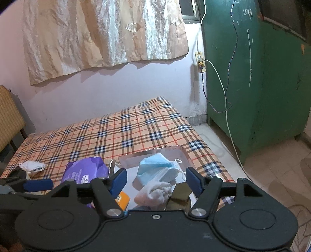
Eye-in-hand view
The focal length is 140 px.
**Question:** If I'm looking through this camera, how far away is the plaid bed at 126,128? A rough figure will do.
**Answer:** 55 cm

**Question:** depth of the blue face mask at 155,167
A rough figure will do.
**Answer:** 31 cm

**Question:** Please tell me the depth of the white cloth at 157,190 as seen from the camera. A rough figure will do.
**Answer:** 23 cm

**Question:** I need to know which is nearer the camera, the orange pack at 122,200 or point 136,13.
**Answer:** the orange pack at 122,200

